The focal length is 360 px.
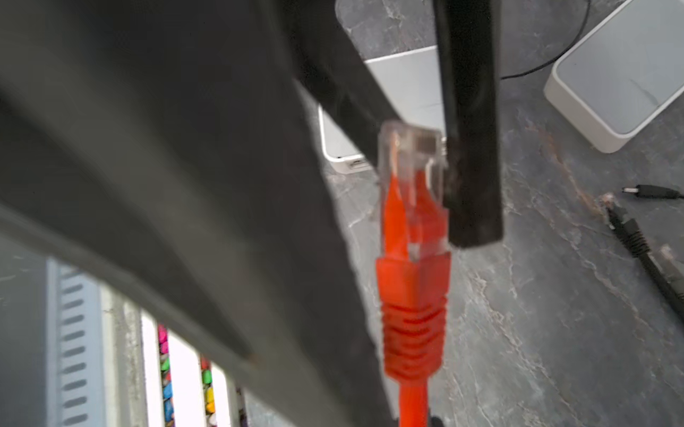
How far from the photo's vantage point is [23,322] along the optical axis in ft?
1.024

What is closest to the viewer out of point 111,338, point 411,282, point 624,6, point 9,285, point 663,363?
point 411,282

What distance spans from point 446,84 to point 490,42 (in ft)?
0.033

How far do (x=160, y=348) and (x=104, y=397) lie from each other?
0.045m

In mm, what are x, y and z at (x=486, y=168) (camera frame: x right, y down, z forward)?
(29, -8, 68)

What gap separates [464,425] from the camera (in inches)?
8.19

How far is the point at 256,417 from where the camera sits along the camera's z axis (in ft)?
0.810

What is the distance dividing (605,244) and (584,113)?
0.083 m

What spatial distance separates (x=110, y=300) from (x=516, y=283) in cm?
29.4

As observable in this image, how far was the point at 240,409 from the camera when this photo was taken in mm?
255

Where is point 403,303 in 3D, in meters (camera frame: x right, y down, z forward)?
(0.011, 0.015, 0.061)

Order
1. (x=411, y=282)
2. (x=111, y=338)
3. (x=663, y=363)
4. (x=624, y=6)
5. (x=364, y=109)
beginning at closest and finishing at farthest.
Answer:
(x=411, y=282), (x=364, y=109), (x=663, y=363), (x=624, y=6), (x=111, y=338)

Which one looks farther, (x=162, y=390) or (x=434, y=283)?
(x=162, y=390)

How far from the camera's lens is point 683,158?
8.19 inches

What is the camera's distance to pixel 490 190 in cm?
6.9

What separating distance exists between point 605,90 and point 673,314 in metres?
0.142

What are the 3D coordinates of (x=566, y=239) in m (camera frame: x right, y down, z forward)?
(0.152, 0.016, 0.217)

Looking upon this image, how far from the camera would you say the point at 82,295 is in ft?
1.002

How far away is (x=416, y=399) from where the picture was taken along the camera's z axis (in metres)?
0.065

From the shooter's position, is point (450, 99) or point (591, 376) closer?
point (450, 99)

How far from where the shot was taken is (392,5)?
11.77 inches

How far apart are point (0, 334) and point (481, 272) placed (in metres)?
0.357

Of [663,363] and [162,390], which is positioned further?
[162,390]
